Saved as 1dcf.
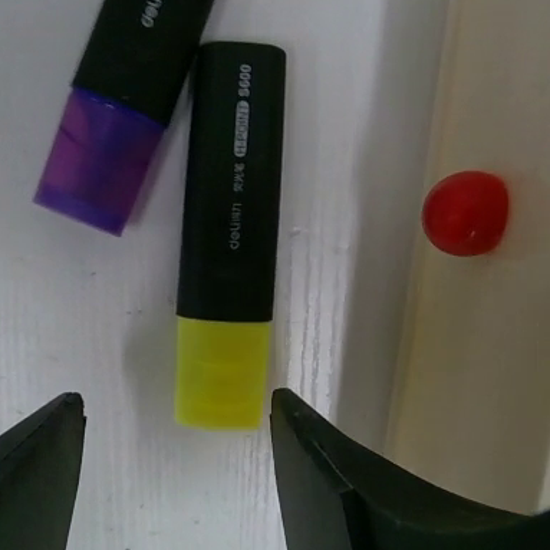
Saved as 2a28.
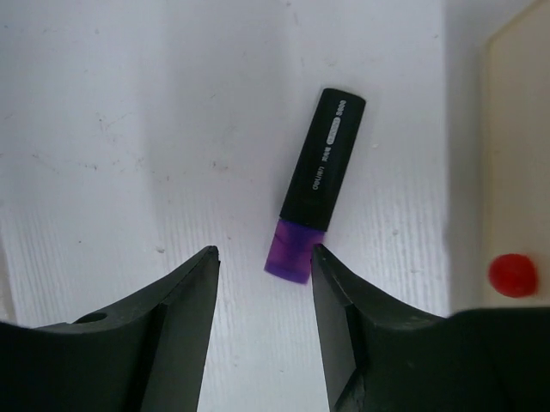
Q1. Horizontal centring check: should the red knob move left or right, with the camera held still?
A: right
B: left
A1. B

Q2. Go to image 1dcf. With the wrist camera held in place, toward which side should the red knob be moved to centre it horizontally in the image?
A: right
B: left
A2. B

